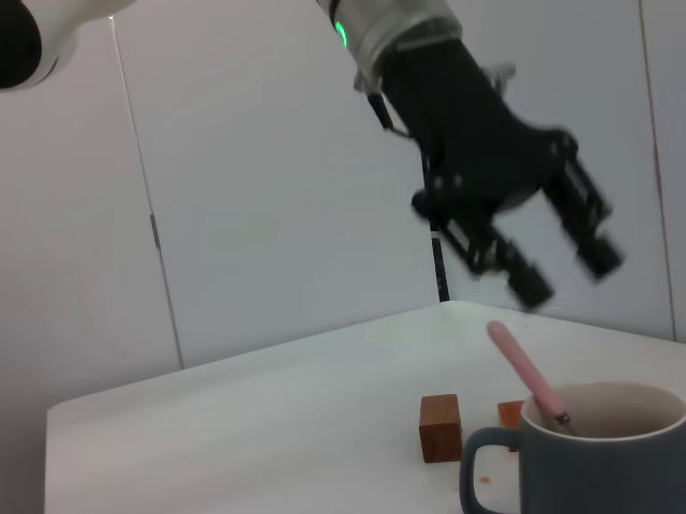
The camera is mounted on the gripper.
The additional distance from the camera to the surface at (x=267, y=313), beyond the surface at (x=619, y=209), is 19 cm.
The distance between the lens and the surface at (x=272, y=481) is 50 cm.
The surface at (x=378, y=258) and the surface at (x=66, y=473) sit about 52 cm from each other.
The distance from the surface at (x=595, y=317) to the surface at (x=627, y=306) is 5 cm.
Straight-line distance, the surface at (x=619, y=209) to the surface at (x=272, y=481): 47 cm.
